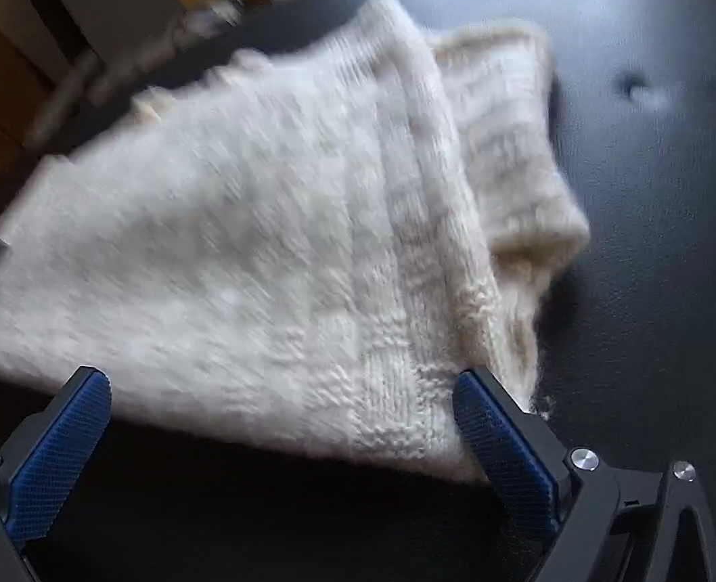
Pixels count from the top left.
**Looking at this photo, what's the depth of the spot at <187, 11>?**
35 in

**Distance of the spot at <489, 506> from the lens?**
5 in

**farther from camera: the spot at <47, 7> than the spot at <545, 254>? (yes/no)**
Yes

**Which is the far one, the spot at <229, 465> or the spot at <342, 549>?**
The spot at <229, 465>

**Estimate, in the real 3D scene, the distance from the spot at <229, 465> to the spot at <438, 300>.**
5 in

